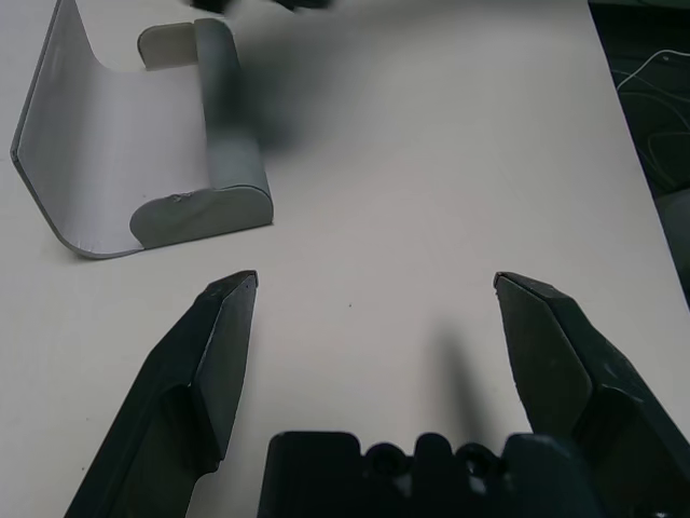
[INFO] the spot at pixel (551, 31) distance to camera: 287 millimetres.
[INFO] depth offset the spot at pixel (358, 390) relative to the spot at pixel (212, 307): 43 millimetres.
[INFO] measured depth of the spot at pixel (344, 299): 161 millimetres.
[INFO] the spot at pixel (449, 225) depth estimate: 183 millimetres.
